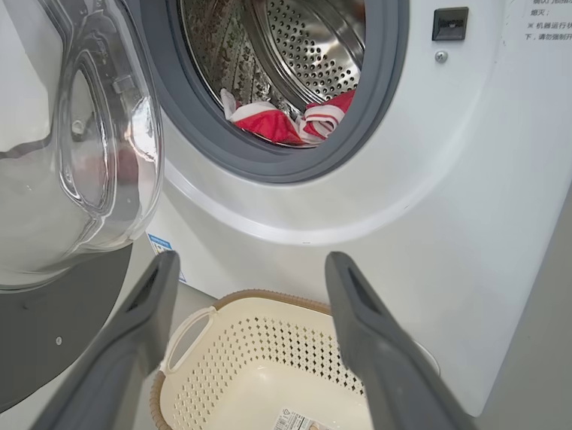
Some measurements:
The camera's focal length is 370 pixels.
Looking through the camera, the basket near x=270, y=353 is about 57.0 centimetres away.
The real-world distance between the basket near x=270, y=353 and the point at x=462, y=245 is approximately 34.0 centimetres.
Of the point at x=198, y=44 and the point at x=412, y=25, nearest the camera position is the point at x=412, y=25.
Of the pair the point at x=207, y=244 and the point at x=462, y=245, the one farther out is the point at x=207, y=244.
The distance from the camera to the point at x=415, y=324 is 43.9 centimetres.
